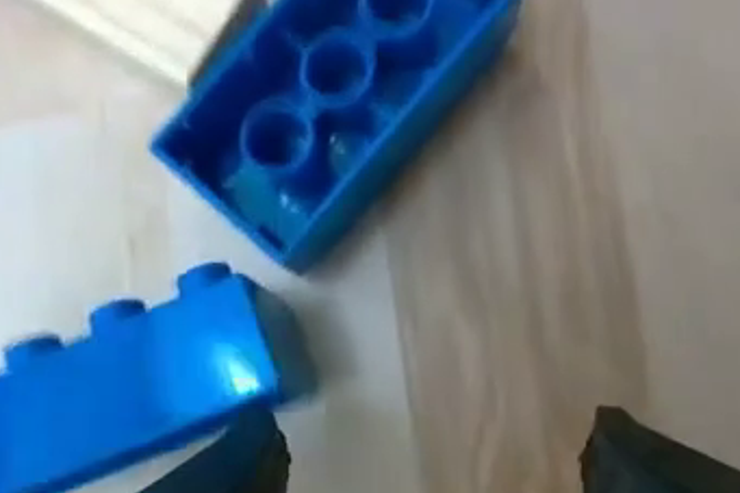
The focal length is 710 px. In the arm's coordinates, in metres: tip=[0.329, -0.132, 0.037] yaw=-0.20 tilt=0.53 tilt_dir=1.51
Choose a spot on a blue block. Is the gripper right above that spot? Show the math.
Blue block: pixel (103, 400)
Spot straight below the gripper: (431, 447)
Offset right in the picture ~ -0.051 m
Offset up in the picture ~ 0.007 m
Picture right, in the arm's axes = (cos(yaw), sin(yaw)) = (cos(-0.20), sin(-0.20)) = (0.980, -0.199)
Picture up, in the arm's axes = (-sin(yaw), cos(yaw)) = (0.199, 0.980)
Move = offset right * picture right + offset up * picture up = -0.051 * (0.980, -0.199) + 0.007 * (0.199, 0.980) = (-0.049, 0.017) m
New position = tip + move = (0.329, -0.132) + (-0.049, 0.017) = (0.280, -0.115) m
Length of the move = sqrt((-0.049)**2 + 0.017**2) = 0.052 m
Lined up (within 0.02 m)? 0.052 >= 0.02, so no
